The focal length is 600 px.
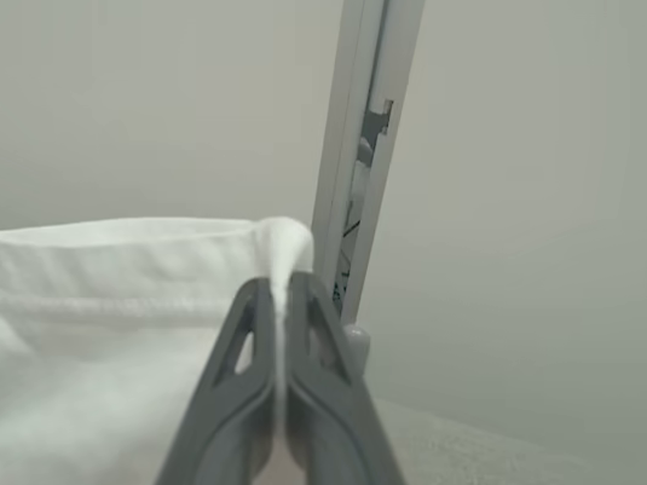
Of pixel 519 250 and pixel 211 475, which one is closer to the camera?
pixel 211 475

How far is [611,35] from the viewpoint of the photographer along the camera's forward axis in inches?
20.31

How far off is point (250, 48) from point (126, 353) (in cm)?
49.7

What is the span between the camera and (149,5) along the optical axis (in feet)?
1.909

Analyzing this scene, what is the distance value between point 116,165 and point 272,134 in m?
0.188

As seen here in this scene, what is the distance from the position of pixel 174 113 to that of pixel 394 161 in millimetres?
236

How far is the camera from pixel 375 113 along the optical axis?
23.12 inches

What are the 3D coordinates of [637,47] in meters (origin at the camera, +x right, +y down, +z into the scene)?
(0.261, -0.163, 0.515)

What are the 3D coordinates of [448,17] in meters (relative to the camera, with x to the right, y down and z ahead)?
(0.110, -0.201, 0.539)

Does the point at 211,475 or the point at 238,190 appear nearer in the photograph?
the point at 211,475

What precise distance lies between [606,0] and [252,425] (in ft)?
1.784

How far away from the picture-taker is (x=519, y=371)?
649 mm

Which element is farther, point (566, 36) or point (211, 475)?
point (566, 36)

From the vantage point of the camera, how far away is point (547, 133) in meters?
0.556

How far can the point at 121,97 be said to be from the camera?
623 mm

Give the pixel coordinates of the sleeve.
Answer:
(45,361)

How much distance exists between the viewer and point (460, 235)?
0.609 m

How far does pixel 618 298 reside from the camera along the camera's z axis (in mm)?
595
